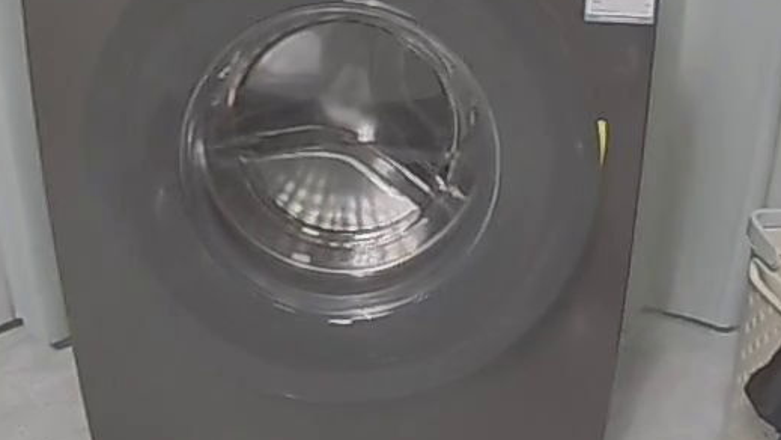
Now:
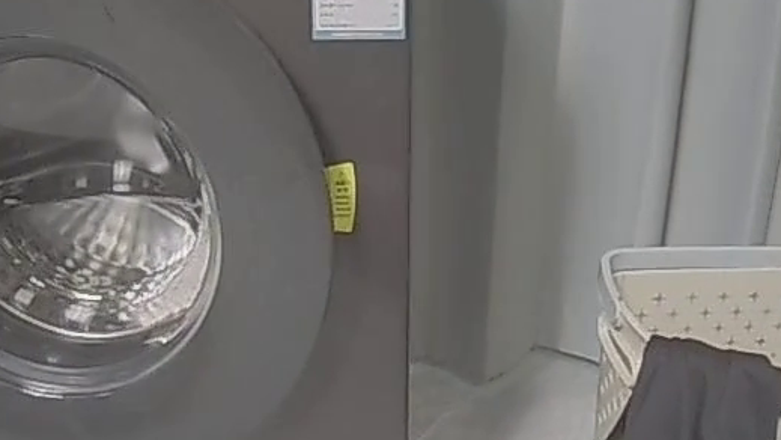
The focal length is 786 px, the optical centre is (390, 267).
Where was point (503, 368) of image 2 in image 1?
[629, 324]
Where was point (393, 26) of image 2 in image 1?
[644, 13]
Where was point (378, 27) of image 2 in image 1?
[633, 14]
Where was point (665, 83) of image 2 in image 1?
[776, 74]
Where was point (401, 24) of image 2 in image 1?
[651, 13]
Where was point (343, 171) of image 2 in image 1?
[600, 128]
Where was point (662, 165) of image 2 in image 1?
[770, 145]
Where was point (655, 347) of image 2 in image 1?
out of view
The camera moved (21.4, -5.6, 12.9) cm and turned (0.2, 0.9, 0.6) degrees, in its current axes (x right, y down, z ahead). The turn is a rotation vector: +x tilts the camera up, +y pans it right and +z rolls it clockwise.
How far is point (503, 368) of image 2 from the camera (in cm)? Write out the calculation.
Same point in image 1: (629, 324)
Lens distortion: small
With the camera's turn undone = (629, 324) rotated by (-0.2, -0.9, -0.6) degrees = (616, 324)
Shift in x = 616 - 503 = 113 px
Pixels from centre = 616 - 390 = 226 px
Depth = (focal length * move right - pixels from centre * move ahead) / shift = (786 * 21.4 - 226 * 12.9) / 113 = (16820.4 - 2915.4) / 113 = 13905 / 113 = 123.1 cm
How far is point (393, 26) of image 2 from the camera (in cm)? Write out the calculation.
Same point in image 1: (644, 13)
Lens distortion: too large to triangulate
Estimated depth ~ 54.5 cm
